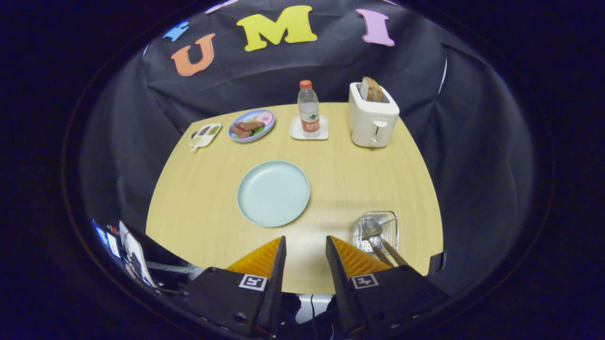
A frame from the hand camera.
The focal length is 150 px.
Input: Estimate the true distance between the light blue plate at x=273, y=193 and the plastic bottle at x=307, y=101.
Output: 31.3 cm
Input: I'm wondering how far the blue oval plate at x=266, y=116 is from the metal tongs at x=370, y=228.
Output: 62.1 cm
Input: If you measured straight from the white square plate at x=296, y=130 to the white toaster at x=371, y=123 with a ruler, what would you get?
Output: 28.5 cm
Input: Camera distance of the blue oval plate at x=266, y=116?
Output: 61.1 cm
